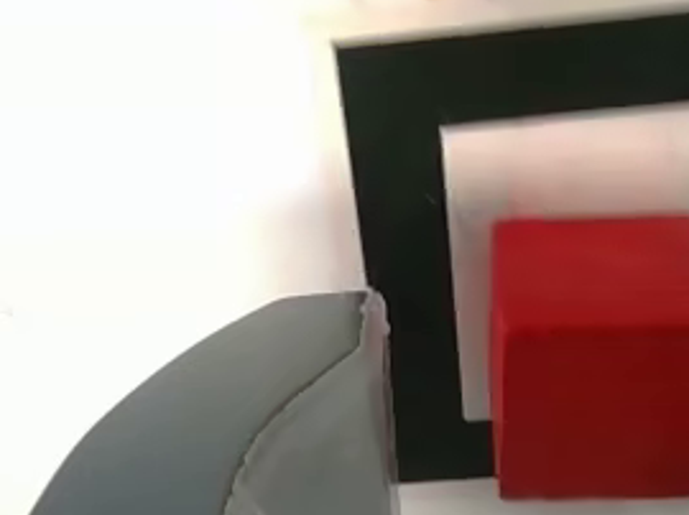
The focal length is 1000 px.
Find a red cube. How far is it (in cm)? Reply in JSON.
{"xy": [616, 322], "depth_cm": 16.5}
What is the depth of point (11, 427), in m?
0.234
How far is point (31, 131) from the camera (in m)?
0.190
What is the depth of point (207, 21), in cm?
17.7
